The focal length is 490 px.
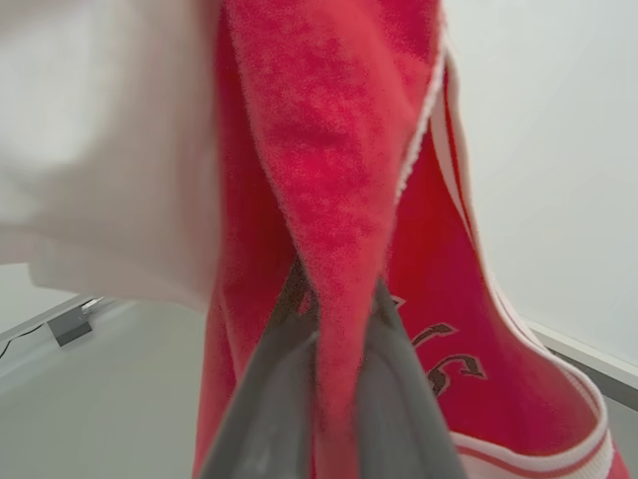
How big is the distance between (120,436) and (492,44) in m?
0.775

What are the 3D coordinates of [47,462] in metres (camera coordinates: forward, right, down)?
(0.749, -0.410, 0.338)

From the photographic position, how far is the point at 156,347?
92.8cm

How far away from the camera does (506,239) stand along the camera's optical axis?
0.667 m

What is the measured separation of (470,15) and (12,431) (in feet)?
3.055

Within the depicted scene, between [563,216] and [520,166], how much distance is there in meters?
0.083

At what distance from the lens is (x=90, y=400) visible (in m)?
0.842

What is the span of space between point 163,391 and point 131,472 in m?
0.152

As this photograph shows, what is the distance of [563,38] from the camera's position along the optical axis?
500mm

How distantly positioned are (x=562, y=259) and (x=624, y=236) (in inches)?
3.53

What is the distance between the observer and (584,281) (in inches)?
23.60

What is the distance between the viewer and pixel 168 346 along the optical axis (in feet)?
3.035

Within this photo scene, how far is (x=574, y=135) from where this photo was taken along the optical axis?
53.3 cm

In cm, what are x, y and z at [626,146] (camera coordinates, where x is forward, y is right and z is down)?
(49.3, 33.1, -10.0)

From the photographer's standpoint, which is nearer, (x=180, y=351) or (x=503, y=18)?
(x=503, y=18)

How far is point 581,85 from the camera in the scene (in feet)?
1.654

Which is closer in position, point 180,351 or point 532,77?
point 532,77

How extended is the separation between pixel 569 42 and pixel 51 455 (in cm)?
90.6

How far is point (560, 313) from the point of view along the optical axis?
648 mm

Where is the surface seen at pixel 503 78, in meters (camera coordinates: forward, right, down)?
(0.571, 0.224, -0.196)
